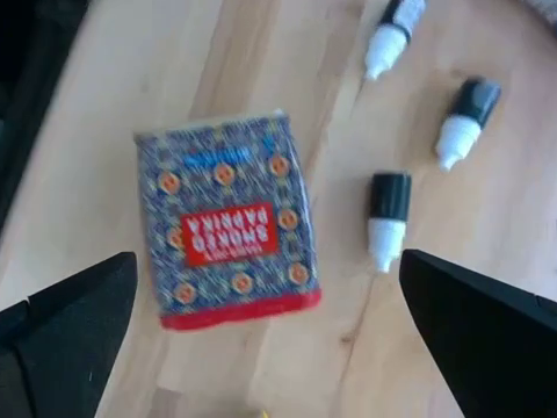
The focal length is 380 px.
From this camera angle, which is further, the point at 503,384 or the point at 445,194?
the point at 445,194

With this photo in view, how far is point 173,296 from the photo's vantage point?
0.474 ft

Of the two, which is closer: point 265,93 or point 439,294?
point 439,294

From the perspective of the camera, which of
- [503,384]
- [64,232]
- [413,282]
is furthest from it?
[64,232]

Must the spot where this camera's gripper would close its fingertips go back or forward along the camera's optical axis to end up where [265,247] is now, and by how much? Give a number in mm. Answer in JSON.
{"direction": "forward", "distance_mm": 43}

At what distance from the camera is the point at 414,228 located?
20.5 centimetres

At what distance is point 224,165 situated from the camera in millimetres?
152

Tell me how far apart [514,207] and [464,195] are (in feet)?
0.092

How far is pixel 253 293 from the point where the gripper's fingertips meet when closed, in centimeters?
4.2

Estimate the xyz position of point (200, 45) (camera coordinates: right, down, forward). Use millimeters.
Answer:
(-42, -87, 198)

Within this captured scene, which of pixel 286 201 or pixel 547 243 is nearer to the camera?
pixel 286 201

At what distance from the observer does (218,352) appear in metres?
0.186

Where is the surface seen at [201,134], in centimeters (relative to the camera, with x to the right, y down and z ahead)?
(-3.1, -3.0, 14.7)

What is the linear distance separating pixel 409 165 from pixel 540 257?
3.33 inches

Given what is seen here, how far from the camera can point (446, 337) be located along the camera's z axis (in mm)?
93

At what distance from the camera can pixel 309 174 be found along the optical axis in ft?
0.655

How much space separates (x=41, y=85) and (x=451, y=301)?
207 millimetres

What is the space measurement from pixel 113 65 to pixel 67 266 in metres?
0.106

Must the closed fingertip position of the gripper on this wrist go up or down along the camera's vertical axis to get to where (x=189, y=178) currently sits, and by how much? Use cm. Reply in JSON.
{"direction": "up", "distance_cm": 3.0}

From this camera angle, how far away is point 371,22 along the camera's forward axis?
0.693 ft

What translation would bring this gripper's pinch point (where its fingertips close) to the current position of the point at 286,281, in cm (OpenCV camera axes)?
(0.3, 1.1, 4.1)

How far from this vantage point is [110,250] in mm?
183

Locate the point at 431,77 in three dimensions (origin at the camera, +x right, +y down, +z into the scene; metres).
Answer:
(0.082, -0.072, 0.213)

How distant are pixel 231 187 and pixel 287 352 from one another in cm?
9.2

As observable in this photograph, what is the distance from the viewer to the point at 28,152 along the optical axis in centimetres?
18.1

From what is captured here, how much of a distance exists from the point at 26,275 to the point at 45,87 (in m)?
0.097

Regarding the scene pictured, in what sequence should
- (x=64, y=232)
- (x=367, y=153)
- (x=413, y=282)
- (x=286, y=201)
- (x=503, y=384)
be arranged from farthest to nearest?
(x=367, y=153) → (x=64, y=232) → (x=286, y=201) → (x=413, y=282) → (x=503, y=384)
